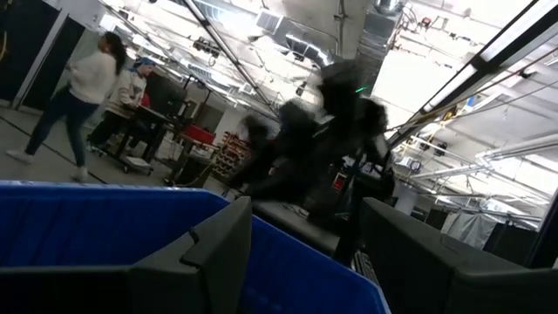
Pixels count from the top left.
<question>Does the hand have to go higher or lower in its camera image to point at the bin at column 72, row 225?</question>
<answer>Down.</answer>
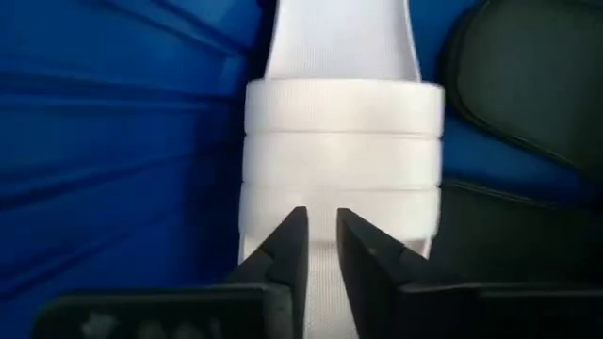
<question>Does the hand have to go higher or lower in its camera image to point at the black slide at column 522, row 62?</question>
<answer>Up.</answer>
